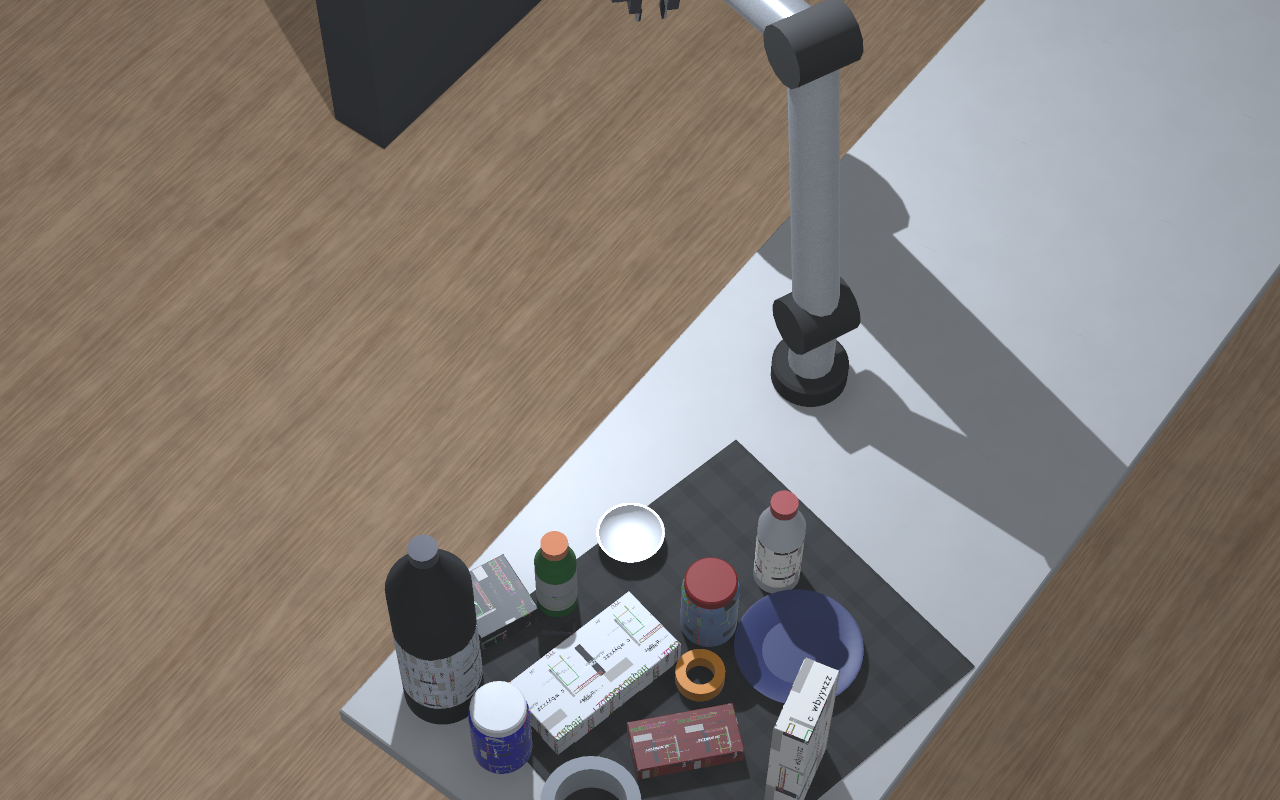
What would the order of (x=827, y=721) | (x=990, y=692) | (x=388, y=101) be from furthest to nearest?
(x=388, y=101) → (x=990, y=692) → (x=827, y=721)

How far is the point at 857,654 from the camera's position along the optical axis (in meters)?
2.48

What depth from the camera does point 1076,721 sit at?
10.463 feet

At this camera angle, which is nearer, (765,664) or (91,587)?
(765,664)

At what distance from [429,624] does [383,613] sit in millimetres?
1047

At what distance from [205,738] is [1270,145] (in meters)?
1.65

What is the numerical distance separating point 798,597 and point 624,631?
203mm

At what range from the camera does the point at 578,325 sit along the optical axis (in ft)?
11.67

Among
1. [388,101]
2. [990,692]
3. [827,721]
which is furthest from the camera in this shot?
[388,101]

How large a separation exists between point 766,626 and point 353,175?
1499mm

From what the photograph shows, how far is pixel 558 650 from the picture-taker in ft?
8.04

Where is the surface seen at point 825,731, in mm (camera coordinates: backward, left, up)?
(-2355, -194, -346)

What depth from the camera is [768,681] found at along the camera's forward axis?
2.46 metres

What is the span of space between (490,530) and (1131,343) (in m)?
1.06

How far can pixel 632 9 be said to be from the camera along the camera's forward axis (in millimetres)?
2598

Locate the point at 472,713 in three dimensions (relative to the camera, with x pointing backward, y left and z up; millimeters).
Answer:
(-2335, 173, -324)

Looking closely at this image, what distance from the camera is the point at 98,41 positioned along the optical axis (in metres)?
3.88

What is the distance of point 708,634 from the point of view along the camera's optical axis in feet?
8.08

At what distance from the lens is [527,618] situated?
8.177 ft

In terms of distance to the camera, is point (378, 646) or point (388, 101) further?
point (388, 101)

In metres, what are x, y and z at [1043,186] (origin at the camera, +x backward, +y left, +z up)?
(-2.855, -0.510, 0.270)

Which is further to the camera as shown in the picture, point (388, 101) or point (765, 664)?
point (388, 101)

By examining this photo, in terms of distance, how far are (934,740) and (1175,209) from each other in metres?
0.83
